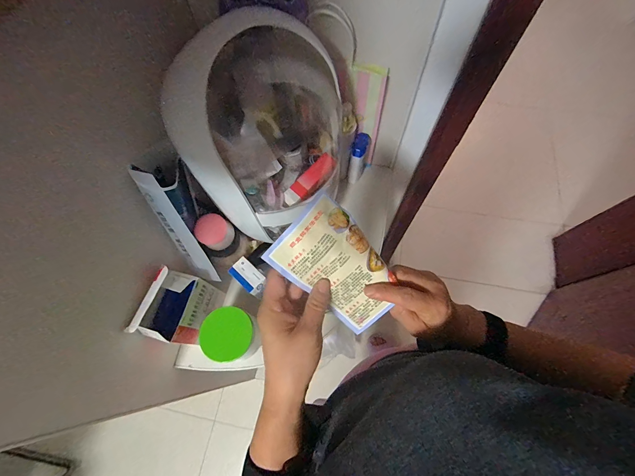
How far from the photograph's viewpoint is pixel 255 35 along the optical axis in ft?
1.083

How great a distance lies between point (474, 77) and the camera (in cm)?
44.9

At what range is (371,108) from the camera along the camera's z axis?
0.533 m

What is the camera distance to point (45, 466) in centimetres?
106.9

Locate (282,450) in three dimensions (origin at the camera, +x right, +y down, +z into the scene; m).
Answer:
(-0.031, 0.187, 0.253)

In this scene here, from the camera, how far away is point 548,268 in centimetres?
134.7

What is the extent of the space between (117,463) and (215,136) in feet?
5.027

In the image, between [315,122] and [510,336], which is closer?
[510,336]

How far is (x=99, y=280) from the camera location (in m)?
0.503

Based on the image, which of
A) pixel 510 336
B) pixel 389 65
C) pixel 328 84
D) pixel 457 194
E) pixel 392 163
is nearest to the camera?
pixel 510 336

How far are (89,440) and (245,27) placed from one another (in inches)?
62.31

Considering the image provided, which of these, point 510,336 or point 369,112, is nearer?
point 510,336

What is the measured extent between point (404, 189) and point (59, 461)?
5.221ft

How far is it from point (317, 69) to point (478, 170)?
135.2 centimetres

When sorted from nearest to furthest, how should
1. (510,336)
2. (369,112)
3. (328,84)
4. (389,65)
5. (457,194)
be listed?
(510,336), (328,84), (389,65), (369,112), (457,194)

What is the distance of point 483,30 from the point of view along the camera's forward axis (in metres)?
0.396

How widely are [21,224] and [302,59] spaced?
46.3cm

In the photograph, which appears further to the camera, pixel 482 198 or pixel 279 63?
pixel 482 198

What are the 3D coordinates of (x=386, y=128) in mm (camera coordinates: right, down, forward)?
(140, -223, 585)

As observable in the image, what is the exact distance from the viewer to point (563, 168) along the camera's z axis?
4.454 ft

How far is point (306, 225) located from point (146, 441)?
1527mm

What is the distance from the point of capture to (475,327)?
1.104ft

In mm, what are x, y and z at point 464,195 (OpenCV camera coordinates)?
(746, -218, 1461)
